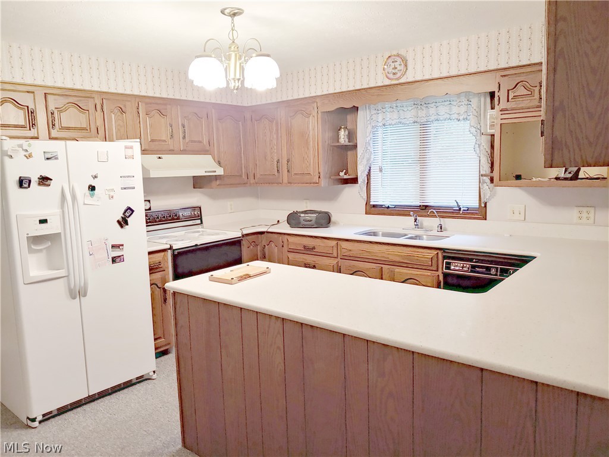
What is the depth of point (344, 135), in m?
4.07
